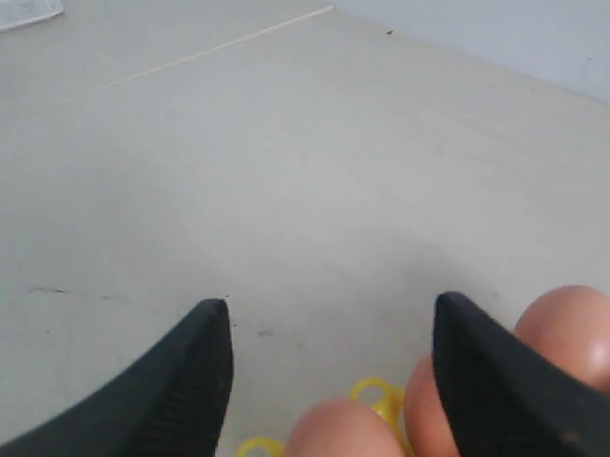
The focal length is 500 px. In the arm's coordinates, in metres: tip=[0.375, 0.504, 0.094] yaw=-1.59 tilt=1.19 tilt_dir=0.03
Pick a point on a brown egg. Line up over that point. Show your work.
Brown egg: at (574, 324)
Spot straight below the gripper: (344, 435)
Gap right in the picture ~ 0.086 m
Gap up in the picture ~ 0.041 m
Picture right, in the arm's axes = (cos(yaw), sin(yaw)) = (cos(-1.59), sin(-1.59)) = (-0.019, -1.000)
Picture up, in the arm's axes = (-sin(yaw), cos(yaw)) = (1.000, -0.019)
Move = gap right * picture right + gap up * picture up = 0.086 * (-0.019, -1.000) + 0.041 * (1.000, -0.019) = (0.039, -0.087) m
Goal = tip + move = (0.375, 0.504) + (0.039, -0.087) = (0.414, 0.417) m
Length of the move = sqrt(0.039**2 + (-0.087)**2) = 0.095 m
Lined up to begin with (within 0.02 m)? 0.095 >= 0.02, so no
